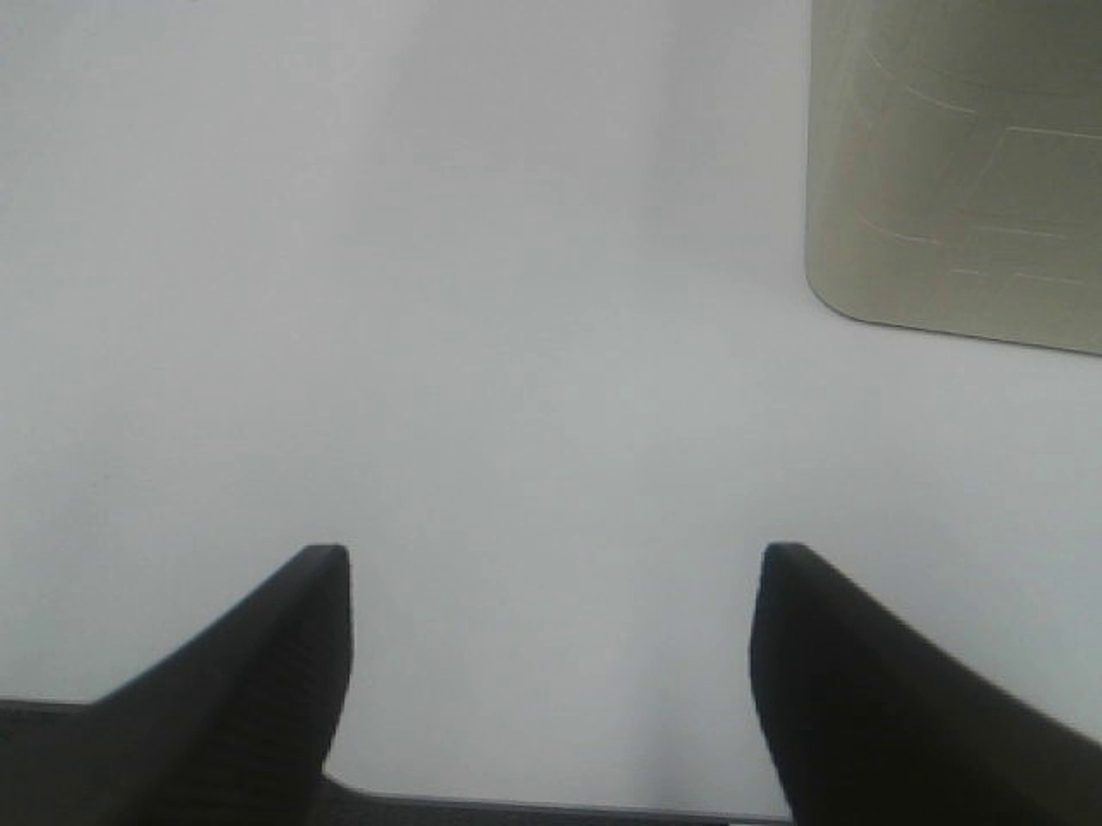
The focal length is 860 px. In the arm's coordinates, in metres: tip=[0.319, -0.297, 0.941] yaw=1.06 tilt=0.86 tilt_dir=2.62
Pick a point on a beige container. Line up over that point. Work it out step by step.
Beige container: at (954, 155)
Spot straight below the gripper: (526, 755)
Error right in the picture ≈ 0.155 m
Error up in the picture ≈ 0.197 m
Picture right, in the arm's axes = (cos(yaw), sin(yaw)) = (cos(1.06), sin(1.06)) = (0.489, 0.872)
Picture up, in the arm's axes = (-sin(yaw), cos(yaw)) = (-0.872, 0.489)
Move = error right * picture right + error up * picture up = 0.155 * (0.489, 0.872) + 0.197 * (-0.872, 0.489) = (-0.096, 0.231) m
New position = tip + move = (0.319, -0.297) + (-0.096, 0.231) = (0.223, -0.066) m
Length of the move = sqrt((-0.096)^2 + 0.231^2) = 0.250 m
Lined up already (within 0.02 m)? 0.250 >= 0.02, so no
